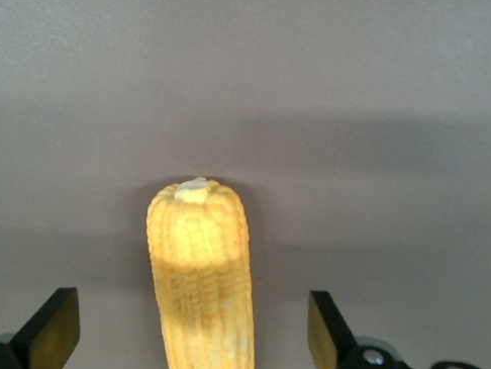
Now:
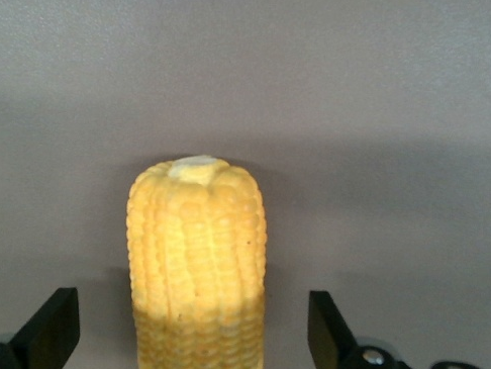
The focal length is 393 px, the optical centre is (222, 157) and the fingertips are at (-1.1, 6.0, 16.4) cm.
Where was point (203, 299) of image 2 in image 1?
[205, 284]
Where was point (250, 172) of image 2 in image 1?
[234, 189]
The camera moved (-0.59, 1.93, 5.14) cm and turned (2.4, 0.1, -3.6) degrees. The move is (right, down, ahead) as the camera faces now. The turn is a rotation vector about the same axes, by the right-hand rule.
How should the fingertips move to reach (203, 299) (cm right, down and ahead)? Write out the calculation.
Same point in image 1: (205, 284)
Lens distortion: small
Without the rotation = (205, 284) rotated by (-2.4, -0.1, 3.6) degrees = (195, 301)
Shift in x = 195 - 203 = -8 px, too small to triangulate
Depth ≈ 12.7 cm
Right of the camera = (x - centre x) · depth / focal length = (203 - 222) · 12.7 / 393 = -0.6 cm
Down from the camera = (y - centre y) · depth / focal length = (299 - 157) · 12.7 / 393 = 4.6 cm
Offset = (right, down, depth) - fingertips = (-0.6, 4.6, 12.7) - (-1.1, 6.0, 16.4) = (0.5, -1.4, -3.7) cm
Between the fingers? maybe
